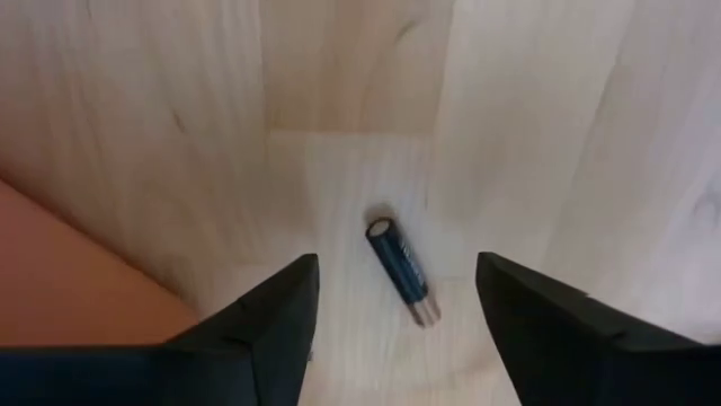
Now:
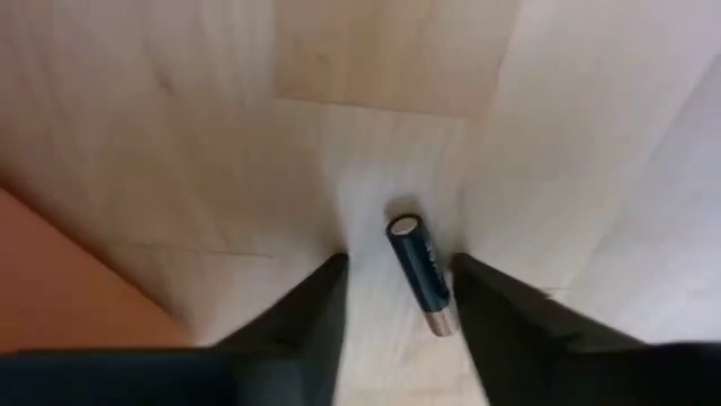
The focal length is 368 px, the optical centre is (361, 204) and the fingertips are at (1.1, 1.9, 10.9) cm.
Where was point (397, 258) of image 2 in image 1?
[378, 254]
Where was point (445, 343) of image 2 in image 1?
[430, 333]
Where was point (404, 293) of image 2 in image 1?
[387, 284]
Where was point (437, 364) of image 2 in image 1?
[425, 355]
